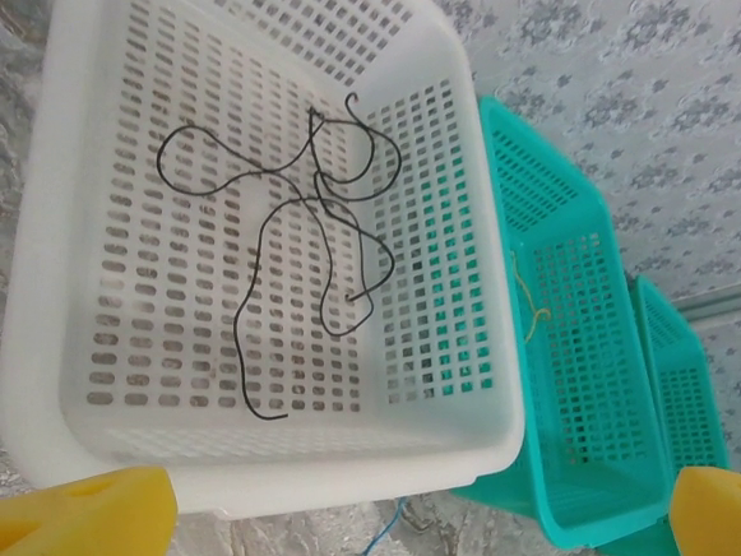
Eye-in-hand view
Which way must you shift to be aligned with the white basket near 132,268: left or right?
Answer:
Left
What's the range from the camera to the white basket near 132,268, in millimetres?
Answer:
Approximately 257 mm
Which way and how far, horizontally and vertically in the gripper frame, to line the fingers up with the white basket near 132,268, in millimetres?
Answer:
150 mm to the left, then 21 mm down
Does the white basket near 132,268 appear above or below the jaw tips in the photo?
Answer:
Above
